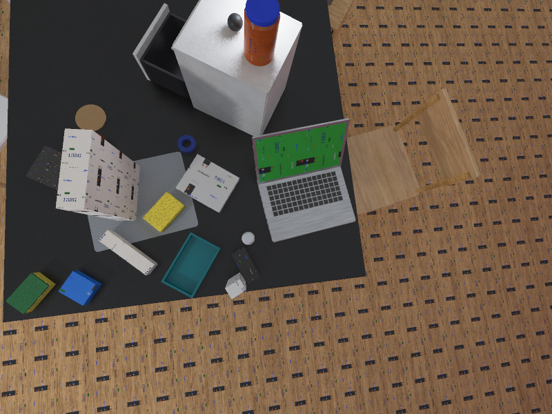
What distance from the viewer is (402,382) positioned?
184.4cm

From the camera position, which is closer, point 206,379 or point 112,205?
point 112,205

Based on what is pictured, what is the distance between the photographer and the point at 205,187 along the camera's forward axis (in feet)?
3.044

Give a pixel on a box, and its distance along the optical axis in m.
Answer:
(245, 265), 0.871 m

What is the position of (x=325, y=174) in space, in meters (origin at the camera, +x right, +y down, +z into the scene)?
(0.182, -0.121, 1.001)

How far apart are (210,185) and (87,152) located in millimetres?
373

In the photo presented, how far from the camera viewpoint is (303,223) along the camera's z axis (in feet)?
3.172

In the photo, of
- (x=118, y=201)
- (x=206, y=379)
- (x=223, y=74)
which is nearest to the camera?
(x=223, y=74)

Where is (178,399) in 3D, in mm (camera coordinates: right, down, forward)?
(-598, 1182, 1663)

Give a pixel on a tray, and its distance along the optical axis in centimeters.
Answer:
[191, 265], 90.9 centimeters

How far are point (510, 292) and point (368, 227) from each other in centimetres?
119.6

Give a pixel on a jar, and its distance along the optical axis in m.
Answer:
[261, 30], 0.586 m

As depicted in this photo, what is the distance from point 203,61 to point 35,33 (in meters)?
0.749

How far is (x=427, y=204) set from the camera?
204.9cm

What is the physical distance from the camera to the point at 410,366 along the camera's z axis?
1.866m

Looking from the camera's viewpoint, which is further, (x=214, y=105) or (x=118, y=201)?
(x=214, y=105)

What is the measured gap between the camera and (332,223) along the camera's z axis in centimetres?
98.0

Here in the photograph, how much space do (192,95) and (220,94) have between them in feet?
0.474

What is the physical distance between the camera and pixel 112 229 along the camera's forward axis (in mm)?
896

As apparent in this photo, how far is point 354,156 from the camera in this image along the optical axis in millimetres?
1530
